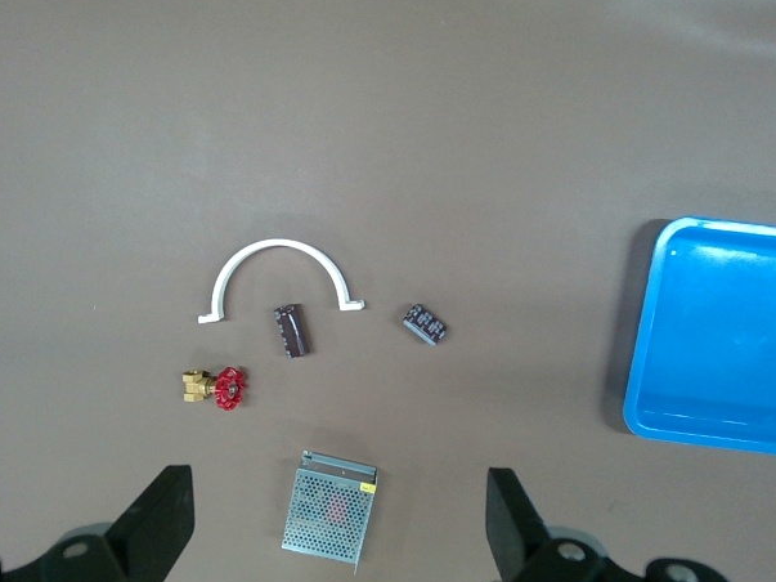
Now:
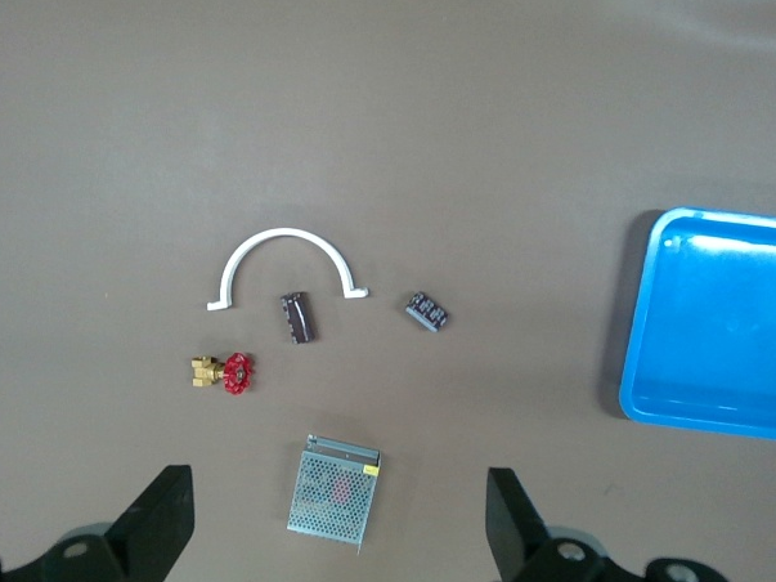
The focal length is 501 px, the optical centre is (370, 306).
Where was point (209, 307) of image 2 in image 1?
[200, 319]
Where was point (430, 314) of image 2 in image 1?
[428, 327]
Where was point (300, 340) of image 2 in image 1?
[294, 354]
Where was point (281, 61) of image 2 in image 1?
[273, 66]
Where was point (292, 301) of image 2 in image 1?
[286, 314]
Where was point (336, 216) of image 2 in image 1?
[331, 226]
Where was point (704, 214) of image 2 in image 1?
[711, 223]
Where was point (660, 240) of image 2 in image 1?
[666, 250]
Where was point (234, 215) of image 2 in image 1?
[226, 225]
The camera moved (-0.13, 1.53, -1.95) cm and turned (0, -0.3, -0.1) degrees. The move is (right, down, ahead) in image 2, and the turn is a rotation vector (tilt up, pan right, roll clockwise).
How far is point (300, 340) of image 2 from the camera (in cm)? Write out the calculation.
Match in image 1: (294, 354)
Lens distortion: small
With the camera's turn undone = (294, 354) rotated by (0, 0.3, 0.1) degrees = (297, 354)
Shift in y = 354 - 340 = 14 px
Pixels from centre = 354 - 306 = 48 px
Depth = (focal length * move down - pixels from centre * move ahead) / shift = (501 * 1.53 - 48 * (-1.95)) / 14 = (766.53 - (-93.6)) / 14 = 860.13 / 14 = 61.4 cm
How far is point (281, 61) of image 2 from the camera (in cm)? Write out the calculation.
Match in image 1: (273, 66)
Lens distortion: small
With the camera's turn undone = (273, 66) rotated by (0, 0.3, 0.1) degrees = (276, 66)
Shift in x = 276 - 281 = -5 px, too small to triangulate
Estimated depth: about 60.0 cm
